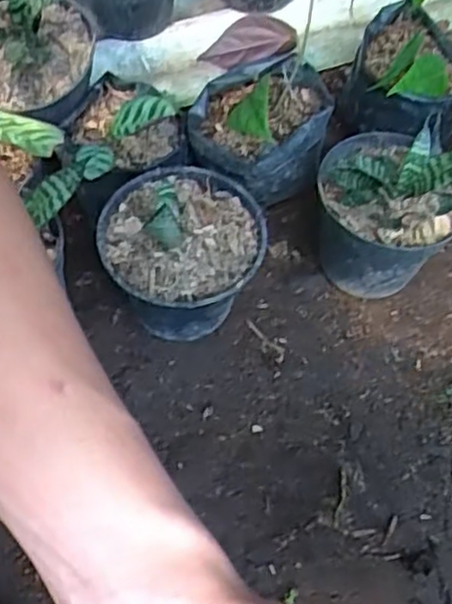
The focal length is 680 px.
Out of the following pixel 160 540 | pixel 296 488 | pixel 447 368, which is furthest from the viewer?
pixel 447 368

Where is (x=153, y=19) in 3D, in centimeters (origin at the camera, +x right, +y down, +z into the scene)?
(-7.4, -28.9, 69.8)

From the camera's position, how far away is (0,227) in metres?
0.23

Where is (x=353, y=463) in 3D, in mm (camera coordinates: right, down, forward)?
(99, 125, 526)

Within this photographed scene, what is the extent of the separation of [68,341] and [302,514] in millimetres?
333

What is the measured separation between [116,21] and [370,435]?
475 millimetres

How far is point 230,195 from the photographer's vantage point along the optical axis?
53.9cm

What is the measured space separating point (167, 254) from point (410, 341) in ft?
0.74

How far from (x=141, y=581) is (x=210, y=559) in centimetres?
2.2

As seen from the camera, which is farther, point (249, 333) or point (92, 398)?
point (249, 333)

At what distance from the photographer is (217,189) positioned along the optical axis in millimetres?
539

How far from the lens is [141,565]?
20.7 centimetres

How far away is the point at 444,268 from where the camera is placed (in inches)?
24.53

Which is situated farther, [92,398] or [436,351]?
[436,351]

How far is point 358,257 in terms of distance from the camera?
0.55 meters

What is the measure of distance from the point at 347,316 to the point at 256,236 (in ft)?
0.41

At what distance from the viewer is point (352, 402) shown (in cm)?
55.1

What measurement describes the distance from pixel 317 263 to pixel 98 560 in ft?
1.43

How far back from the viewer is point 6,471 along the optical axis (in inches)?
8.55

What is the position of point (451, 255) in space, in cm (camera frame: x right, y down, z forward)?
(20.9, -4.3, 63.0)

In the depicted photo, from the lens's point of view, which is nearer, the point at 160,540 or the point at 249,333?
the point at 160,540

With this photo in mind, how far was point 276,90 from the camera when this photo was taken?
60.3cm

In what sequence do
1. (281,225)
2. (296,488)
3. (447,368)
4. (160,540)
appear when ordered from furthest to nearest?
1. (281,225)
2. (447,368)
3. (296,488)
4. (160,540)
